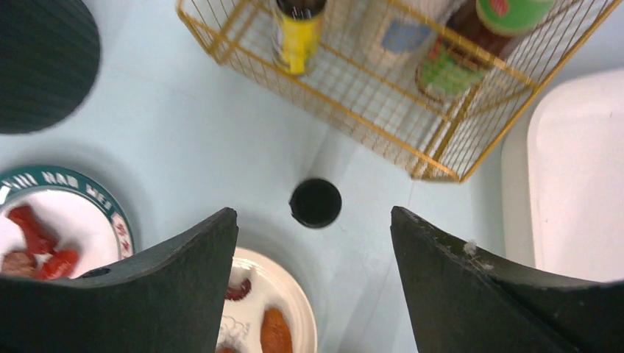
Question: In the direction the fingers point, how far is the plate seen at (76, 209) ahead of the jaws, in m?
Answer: About 0.107 metres, forward only.

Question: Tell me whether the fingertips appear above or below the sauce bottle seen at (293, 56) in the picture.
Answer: In the picture, the fingertips are below the sauce bottle seen at (293, 56).

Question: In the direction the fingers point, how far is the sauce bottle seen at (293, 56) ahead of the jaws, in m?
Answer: About 0.170 metres, forward only.

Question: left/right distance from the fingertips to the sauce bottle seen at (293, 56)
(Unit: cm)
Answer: 1.8 centimetres to the left to line up with the sauce bottle seen at (293, 56).

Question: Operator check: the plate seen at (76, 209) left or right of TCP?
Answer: My answer: left.

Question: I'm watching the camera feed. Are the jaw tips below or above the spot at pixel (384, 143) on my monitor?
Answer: In the photo, the jaw tips are below the spot at pixel (384, 143).

